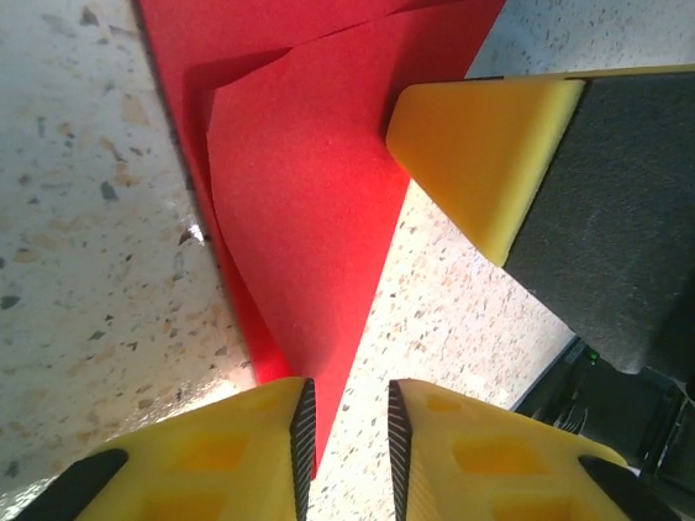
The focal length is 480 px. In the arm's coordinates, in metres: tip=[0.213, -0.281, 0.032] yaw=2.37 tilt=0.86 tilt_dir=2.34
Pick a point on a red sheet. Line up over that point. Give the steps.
Red sheet: at (289, 33)
Spot straight below the gripper: (276, 348)
Offset right in the picture ≈ 0.010 m
Offset up in the picture ≈ 0.064 m
Picture right, in the arm's axes = (cos(yaw), sin(yaw)) = (cos(2.37), sin(2.37)) = (-0.717, 0.697)
Picture up, in the arm's axes = (-sin(yaw), cos(yaw)) = (-0.697, -0.717)
Move = offset right × picture right + offset up × picture up = 0.010 × (-0.717, 0.697) + 0.064 × (-0.697, -0.717) = (-0.052, -0.039) m
Target = tip + move = (0.213, -0.281) + (-0.052, -0.039) = (0.161, -0.320) m
Length of the move = √((-0.052)² + (-0.039)²) = 0.065 m
Already lined up (within 0.02 m)? 0.065 ≥ 0.02, so no
